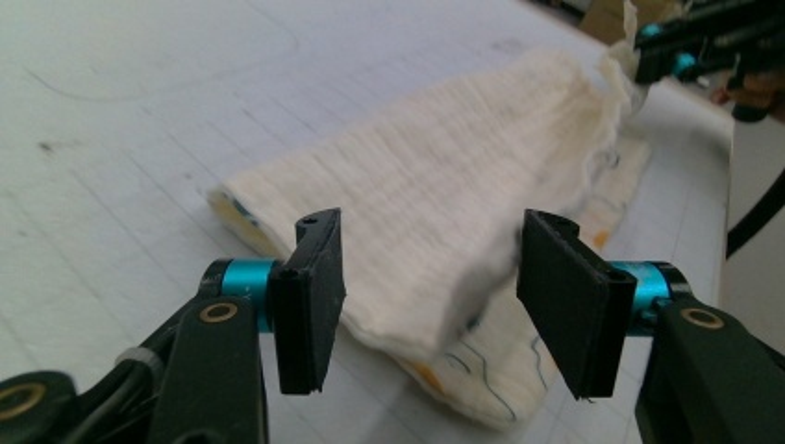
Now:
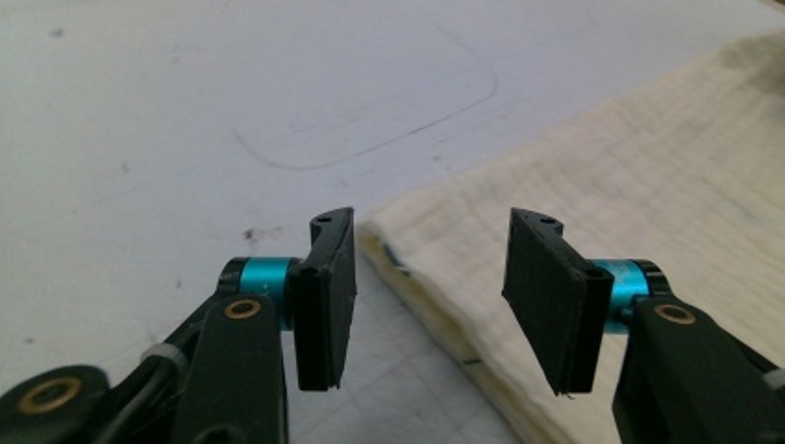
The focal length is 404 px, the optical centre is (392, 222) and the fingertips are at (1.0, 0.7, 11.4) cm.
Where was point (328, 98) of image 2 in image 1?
[133, 48]
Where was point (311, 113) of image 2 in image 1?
[115, 59]
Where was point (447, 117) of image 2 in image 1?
[250, 67]
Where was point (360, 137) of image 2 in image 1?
[164, 79]
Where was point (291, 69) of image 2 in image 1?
[94, 24]
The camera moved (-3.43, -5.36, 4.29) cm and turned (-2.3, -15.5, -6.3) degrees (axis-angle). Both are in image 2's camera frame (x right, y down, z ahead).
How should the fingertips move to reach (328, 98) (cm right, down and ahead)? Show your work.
Same point in image 1: (133, 48)
Lens distortion: small
Corrected for the turn = (133, 48) rotated by (2.3, 15.5, 6.3) degrees = (282, 31)
Shift in y = 31 - 98 = -67 px
Pixels from centre = 31 - 222 = -191 px
Depth = (focal length * move down - pixels from centre * move ahead) / shift = (404 * (-5.36) - (-191) * 4.29) / (-67) = (-2165.44 - (-819.39)) / (-67) = -1346.05 / (-67) = 20.1 cm
Right of the camera = (x - centre x) * depth / focal length = (328 - 392) * 20.1 / 404 = -3.2 cm
Down from the camera = (y - centre y) * depth / focal length = (98 - 222) * 20.1 / 404 = -6.2 cm
From the fingertips = (right, down, depth) - fingertips = (-3.2, -6.2, 20.1) - (1.0, 0.7, 11.4) = (-4.2, -6.9, 8.7) cm
Between the fingers? no
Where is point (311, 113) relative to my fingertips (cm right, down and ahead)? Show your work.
Same point in image 1: (115, 59)
Lens distortion: small
Corrected for the turn = (115, 59) rotated by (2.3, 15.5, 6.3) degrees = (267, 41)
Shift in y = 41 - 113 = -72 px
Pixels from centre = 41 - 222 = -181 px
Depth = (focal length * move down - pixels from centre * move ahead) / shift = (404 * (-5.36) - (-181) * 4.29) / (-72) = (-2165.44 - (-776.49)) / (-72) = -1388.95 / (-72) = 19.3 cm
Right of the camera = (x - centre x) * depth / focal length = (311 - 392) * 19.3 / 404 = -3.9 cm
Down from the camera = (y - centre y) * depth / focal length = (113 - 222) * 19.3 / 404 = -5.2 cm
From the fingertips = (right, down, depth) - fingertips = (-3.9, -5.2, 19.3) - (1.0, 0.7, 11.4) = (-4.9, -5.9, 7.9) cm
Between the fingers? no
